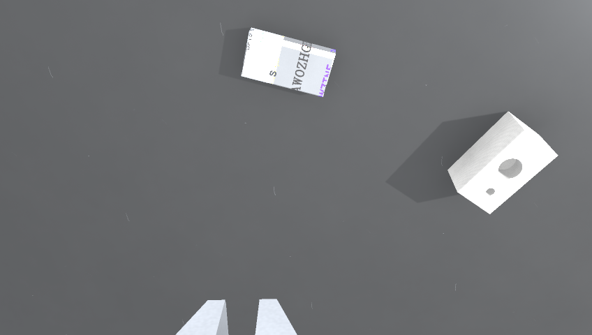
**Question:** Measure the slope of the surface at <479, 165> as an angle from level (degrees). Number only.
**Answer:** 89

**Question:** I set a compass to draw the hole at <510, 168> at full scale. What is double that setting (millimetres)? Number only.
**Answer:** 18

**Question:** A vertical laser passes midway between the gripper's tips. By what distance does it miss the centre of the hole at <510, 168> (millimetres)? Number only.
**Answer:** 189

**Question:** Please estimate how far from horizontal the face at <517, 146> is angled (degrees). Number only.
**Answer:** 0

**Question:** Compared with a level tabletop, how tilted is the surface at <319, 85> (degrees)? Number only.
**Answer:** 0

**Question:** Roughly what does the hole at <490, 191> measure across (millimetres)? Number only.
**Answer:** 7

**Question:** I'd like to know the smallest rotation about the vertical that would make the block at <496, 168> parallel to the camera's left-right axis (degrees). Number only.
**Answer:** 56

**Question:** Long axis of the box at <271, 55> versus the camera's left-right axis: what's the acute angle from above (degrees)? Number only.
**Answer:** 14

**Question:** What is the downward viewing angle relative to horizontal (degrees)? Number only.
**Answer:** 60

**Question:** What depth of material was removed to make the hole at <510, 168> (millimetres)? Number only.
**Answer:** 14

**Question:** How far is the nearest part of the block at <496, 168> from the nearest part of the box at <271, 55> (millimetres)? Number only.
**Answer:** 130

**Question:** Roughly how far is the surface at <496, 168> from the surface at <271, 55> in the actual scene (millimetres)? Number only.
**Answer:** 193

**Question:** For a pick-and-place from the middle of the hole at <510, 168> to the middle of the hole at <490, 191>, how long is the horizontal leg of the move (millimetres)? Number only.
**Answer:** 24

